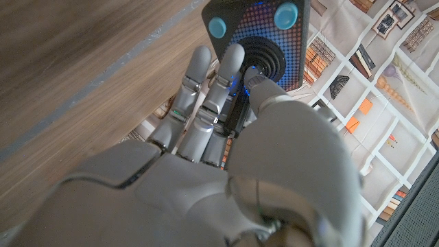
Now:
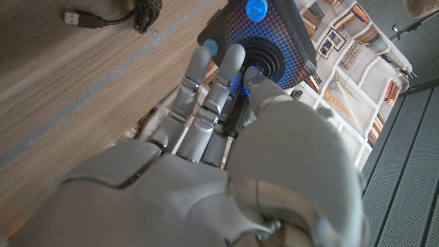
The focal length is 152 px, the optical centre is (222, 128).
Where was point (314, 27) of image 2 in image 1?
[371, 0]
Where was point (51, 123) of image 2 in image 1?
[92, 86]
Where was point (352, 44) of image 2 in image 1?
[422, 20]
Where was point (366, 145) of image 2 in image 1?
[429, 147]
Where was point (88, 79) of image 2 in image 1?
[126, 40]
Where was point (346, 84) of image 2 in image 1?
[408, 71]
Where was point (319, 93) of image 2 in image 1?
[370, 80]
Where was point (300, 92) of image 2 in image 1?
[347, 77]
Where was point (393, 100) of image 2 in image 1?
out of view
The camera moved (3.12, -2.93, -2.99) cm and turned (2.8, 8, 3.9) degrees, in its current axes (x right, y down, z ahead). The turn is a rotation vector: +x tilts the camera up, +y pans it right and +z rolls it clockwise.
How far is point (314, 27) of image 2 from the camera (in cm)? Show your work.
Match in image 1: (371, 0)
Lens distortion: small, but non-square pixels can throw off triangulation
Depth ~ 79.1 cm
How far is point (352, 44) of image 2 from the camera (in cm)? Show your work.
Match in image 1: (422, 20)
Lens distortion: small, but non-square pixels can throw off triangulation
Depth ~ 81.3 cm
